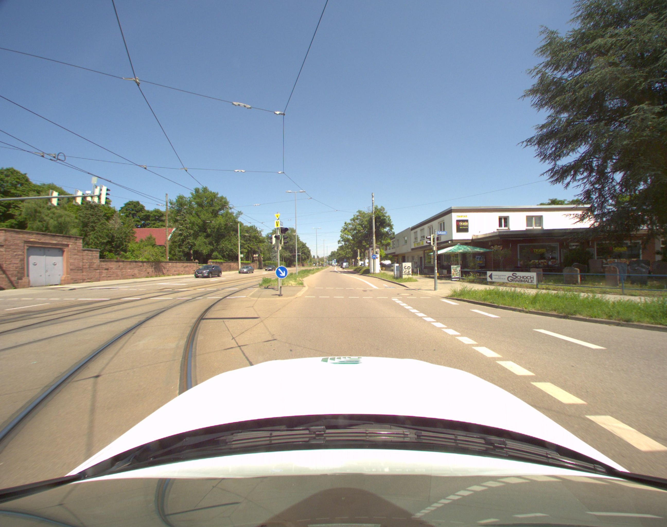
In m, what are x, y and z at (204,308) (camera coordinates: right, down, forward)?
(-4.98, 1.70, 9.33)

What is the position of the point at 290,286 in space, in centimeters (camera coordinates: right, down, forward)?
(-319, 160, 1661)

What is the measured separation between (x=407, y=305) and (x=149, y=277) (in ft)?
101

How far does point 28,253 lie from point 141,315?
702 inches

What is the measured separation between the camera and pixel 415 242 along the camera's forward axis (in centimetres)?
3700

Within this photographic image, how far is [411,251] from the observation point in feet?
132

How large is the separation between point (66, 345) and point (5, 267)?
19444 mm

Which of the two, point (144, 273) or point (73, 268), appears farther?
point (144, 273)

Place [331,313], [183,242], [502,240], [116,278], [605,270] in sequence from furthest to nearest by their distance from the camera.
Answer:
[183,242]
[116,278]
[502,240]
[605,270]
[331,313]

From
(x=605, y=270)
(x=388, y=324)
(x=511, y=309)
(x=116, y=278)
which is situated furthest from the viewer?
(x=116, y=278)

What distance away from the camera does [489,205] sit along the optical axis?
988 inches

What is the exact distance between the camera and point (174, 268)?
109ft

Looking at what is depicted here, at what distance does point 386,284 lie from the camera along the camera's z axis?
19042 mm

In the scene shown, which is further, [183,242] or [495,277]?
[183,242]

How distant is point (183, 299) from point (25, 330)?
5619mm

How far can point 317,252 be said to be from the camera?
2378 inches

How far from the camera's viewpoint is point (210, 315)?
7978 mm

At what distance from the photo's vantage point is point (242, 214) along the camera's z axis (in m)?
66.1

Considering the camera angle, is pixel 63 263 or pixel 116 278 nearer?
pixel 63 263

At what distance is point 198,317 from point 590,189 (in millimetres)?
25967

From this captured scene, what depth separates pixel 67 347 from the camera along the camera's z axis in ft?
16.4

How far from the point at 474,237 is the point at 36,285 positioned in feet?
119

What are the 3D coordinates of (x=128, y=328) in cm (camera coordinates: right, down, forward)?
(-539, 170, 642)
